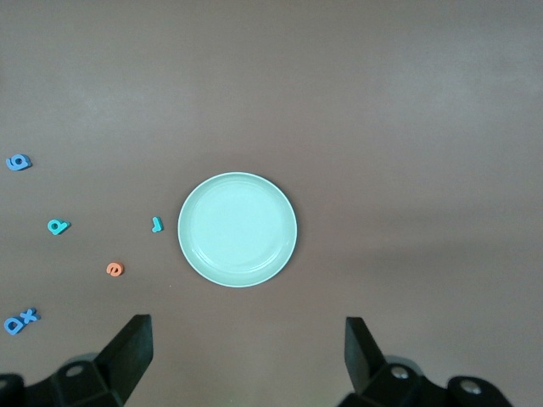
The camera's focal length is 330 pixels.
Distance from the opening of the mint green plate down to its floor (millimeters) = 19
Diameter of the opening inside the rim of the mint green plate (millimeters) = 188
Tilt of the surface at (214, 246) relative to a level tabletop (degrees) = 2
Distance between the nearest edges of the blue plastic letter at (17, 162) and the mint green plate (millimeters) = 267
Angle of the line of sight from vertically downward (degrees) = 10
